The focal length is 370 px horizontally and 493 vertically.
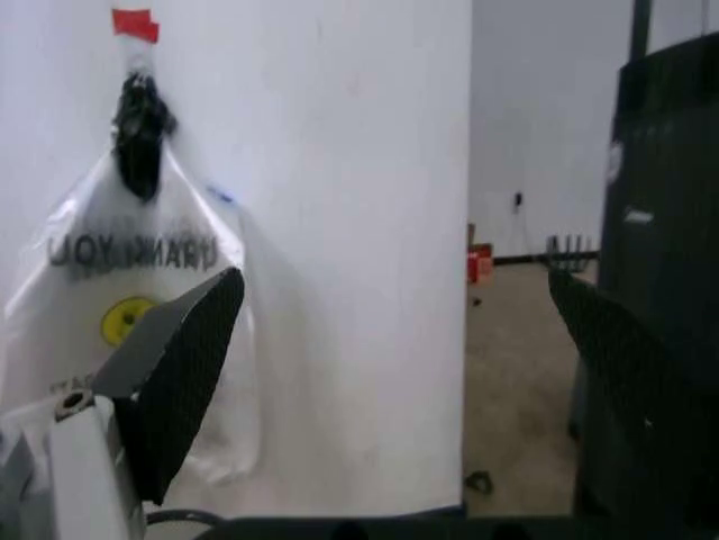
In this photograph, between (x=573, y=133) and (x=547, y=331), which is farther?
(x=573, y=133)

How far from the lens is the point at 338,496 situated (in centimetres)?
64.9

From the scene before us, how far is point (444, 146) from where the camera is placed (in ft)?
1.99

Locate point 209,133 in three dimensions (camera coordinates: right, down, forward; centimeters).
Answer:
(-22.0, -15.5, 54.1)

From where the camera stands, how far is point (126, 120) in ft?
1.62

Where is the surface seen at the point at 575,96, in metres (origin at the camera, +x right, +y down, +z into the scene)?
(1.742, -1.047, 2.867)

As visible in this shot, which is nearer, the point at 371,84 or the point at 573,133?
the point at 371,84

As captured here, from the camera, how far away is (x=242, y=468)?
20.19 inches

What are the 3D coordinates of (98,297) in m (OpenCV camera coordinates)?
(-0.356, 0.026, 0.496)

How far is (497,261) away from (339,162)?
8.495 feet

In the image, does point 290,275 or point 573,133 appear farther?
point 573,133

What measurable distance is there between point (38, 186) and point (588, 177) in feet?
11.18

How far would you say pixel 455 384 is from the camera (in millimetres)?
664

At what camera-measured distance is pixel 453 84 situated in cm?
59.5

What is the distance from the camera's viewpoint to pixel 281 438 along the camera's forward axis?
617mm

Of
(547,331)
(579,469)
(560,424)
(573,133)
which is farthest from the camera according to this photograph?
(573,133)

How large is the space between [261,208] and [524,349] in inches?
52.42

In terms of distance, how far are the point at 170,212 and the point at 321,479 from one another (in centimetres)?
41.4

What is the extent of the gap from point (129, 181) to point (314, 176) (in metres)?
0.26

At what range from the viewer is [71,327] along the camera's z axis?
47.5cm

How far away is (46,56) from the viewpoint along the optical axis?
1.621ft

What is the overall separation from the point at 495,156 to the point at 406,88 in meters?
2.52

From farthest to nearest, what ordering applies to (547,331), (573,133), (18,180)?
1. (573,133)
2. (547,331)
3. (18,180)
